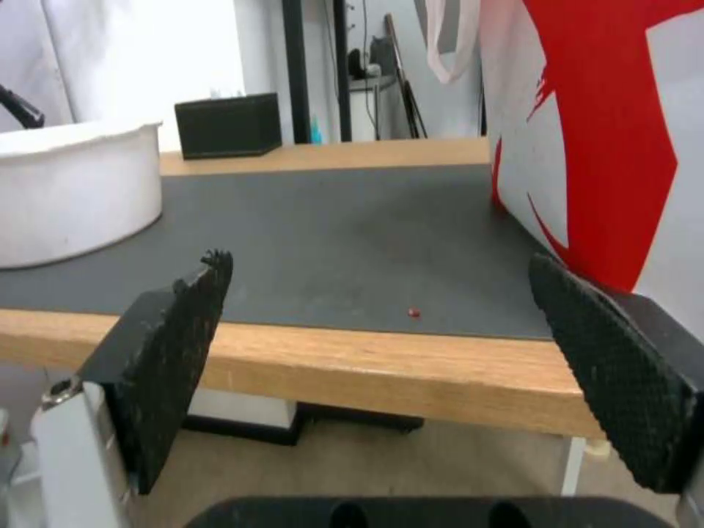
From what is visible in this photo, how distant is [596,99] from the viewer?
19.0 centimetres

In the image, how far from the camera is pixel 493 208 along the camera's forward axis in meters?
0.412

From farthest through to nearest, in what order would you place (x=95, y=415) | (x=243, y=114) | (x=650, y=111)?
(x=243, y=114) → (x=650, y=111) → (x=95, y=415)

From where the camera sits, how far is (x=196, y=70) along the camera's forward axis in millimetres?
897

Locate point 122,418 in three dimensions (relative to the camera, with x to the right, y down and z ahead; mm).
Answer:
(-48, 24, 73)

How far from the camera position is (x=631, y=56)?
0.169 meters

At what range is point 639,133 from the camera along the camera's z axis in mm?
173

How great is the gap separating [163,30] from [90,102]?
11.45 inches

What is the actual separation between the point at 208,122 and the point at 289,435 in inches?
30.90

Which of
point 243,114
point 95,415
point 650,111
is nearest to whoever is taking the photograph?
point 95,415

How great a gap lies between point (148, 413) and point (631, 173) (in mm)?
222

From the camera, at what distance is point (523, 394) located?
0.213 m

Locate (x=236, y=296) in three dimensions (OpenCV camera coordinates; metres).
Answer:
(-0.102, 0.023, 0.310)

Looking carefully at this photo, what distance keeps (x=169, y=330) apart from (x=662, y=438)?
11.2cm

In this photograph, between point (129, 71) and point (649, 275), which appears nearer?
point (649, 275)

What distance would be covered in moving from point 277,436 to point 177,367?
1.204m

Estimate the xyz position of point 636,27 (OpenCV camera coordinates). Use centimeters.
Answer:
(13.0, -8.1, 16.3)

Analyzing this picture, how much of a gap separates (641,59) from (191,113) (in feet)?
2.692

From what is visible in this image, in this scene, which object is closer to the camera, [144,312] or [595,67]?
[144,312]

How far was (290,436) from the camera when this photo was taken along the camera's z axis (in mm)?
1187

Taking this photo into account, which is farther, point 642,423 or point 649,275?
point 649,275

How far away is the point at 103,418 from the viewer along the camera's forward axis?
0.230 feet

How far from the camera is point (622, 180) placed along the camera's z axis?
18.7cm
